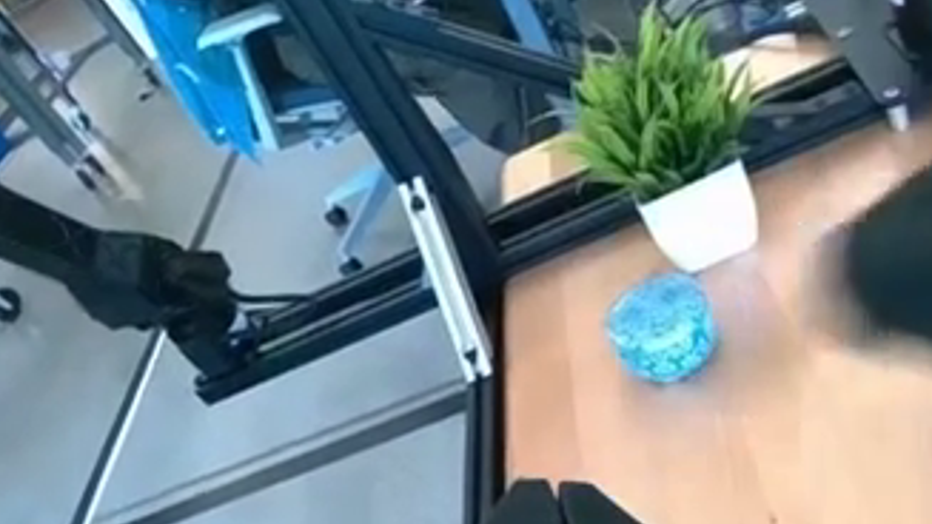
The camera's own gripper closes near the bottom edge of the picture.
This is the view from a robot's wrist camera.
From the fingertips, how far forward (along the gripper axis) is the blue patterned bowl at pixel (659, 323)? Answer: about 411 mm
Which side would I find the blue patterned bowl on relative to my fingers, left or right? Answer: right
